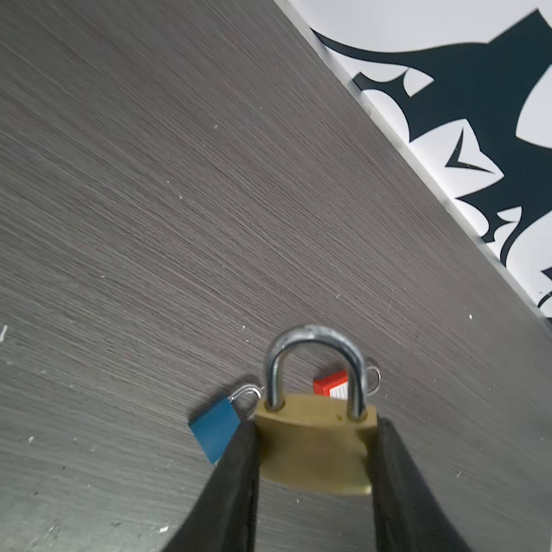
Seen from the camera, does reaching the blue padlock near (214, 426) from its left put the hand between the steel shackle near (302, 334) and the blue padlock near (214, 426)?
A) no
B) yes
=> A
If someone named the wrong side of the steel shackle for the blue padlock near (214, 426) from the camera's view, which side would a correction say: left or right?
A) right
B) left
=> B
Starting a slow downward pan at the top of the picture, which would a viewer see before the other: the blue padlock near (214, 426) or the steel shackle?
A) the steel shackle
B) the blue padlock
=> A
